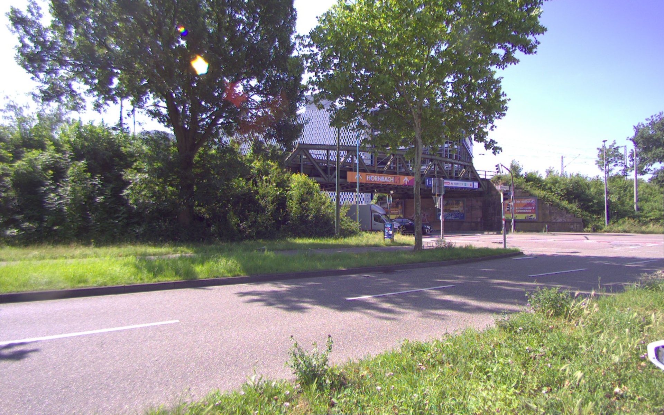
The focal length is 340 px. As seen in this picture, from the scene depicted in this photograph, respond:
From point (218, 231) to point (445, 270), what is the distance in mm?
14557

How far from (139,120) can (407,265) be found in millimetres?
16586

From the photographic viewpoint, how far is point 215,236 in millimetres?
20039

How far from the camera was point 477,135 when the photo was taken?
52.9ft

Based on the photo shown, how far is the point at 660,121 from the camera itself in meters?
54.8

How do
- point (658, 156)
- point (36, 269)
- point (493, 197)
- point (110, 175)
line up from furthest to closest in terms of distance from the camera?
1. point (658, 156)
2. point (493, 197)
3. point (110, 175)
4. point (36, 269)

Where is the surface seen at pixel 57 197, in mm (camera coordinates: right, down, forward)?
(-15254, -659, 18775)

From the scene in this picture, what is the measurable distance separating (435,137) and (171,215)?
15816 millimetres

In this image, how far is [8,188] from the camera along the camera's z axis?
18.4 m

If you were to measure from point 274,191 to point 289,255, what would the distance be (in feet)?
38.4

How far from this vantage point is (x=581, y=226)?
39.6 metres

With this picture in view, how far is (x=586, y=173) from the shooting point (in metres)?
49.0

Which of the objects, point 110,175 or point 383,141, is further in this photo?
point 110,175

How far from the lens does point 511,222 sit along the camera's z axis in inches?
1420

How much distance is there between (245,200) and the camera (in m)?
23.0

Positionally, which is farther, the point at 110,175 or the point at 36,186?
the point at 110,175

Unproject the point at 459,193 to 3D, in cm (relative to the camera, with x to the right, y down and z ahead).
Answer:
(1731, -221, 4720)

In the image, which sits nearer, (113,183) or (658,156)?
(113,183)

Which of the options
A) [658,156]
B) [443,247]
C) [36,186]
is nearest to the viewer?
[443,247]

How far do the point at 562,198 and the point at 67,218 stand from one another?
49.2 meters

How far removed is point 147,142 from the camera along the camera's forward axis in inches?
676

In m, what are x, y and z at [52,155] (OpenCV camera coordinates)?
(-16.63, -3.10, 20.04)

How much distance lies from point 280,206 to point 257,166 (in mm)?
4059
